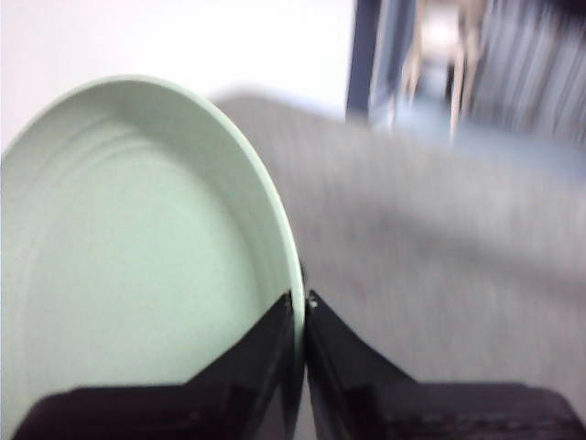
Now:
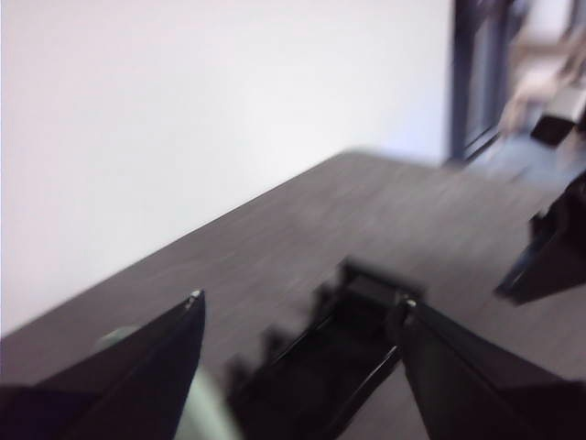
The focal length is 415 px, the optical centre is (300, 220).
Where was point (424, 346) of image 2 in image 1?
on the gripper
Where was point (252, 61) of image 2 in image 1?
out of view
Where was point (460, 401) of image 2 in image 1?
on the gripper
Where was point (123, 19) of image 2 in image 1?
out of view
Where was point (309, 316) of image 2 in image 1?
hidden
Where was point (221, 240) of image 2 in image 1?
hidden
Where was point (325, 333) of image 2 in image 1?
hidden
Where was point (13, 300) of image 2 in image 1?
out of view
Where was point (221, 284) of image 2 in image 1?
hidden
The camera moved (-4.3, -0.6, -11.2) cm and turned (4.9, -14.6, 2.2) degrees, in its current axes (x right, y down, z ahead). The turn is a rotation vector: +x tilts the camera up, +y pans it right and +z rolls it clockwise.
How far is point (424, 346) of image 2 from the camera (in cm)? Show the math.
Match in image 1: it moves with the camera, so can't triangulate
Depth: about 10.7 cm
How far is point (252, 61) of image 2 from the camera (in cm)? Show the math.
Match in image 1: out of view, so can't triangulate
Depth: about 83.1 cm
